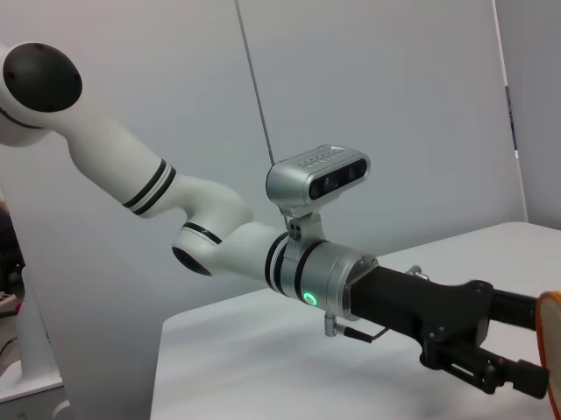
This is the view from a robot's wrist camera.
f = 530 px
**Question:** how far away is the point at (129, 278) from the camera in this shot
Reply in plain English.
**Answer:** The point at (129, 278) has a depth from the camera of 84.9 cm.

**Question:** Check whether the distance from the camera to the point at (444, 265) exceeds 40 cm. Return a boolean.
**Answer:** True

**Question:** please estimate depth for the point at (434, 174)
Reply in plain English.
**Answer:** The point at (434, 174) sits 89.7 cm from the camera.

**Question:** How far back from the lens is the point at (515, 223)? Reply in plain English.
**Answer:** The point at (515, 223) sits 91.6 cm from the camera.

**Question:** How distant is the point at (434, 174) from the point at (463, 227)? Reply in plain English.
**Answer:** The direct distance between the point at (463, 227) and the point at (434, 174) works out to 10.9 cm.

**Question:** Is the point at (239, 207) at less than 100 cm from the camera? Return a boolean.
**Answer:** True

